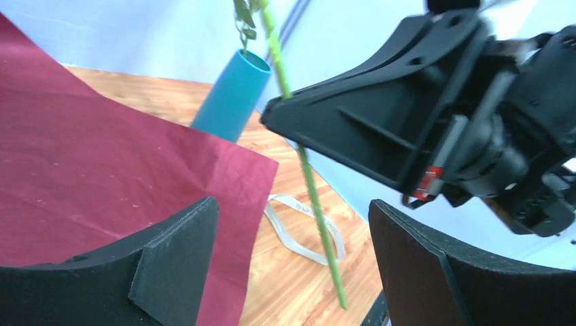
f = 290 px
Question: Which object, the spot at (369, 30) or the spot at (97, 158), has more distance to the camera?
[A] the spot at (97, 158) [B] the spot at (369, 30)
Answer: [B] the spot at (369, 30)

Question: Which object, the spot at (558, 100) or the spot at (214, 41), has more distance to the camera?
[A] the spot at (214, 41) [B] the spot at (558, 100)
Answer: [A] the spot at (214, 41)

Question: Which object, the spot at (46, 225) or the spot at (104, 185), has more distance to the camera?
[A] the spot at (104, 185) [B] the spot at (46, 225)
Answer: [A] the spot at (104, 185)

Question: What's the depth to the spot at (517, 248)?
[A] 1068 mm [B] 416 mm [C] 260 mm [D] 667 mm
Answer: [D] 667 mm

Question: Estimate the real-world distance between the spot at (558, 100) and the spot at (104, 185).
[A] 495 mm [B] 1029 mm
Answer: [A] 495 mm

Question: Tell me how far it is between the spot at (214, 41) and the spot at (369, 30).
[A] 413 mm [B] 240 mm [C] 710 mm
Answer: [A] 413 mm

